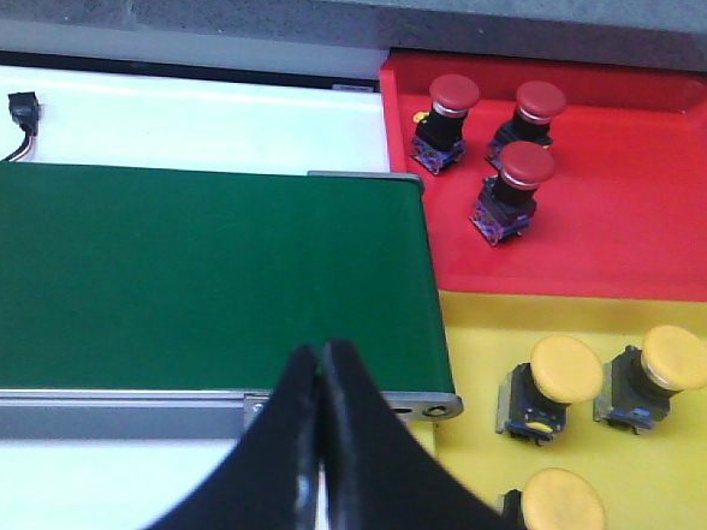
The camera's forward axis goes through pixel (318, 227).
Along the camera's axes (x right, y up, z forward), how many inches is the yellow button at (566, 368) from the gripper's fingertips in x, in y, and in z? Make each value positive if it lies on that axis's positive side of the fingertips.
(5.0, -1.6, 7.7)

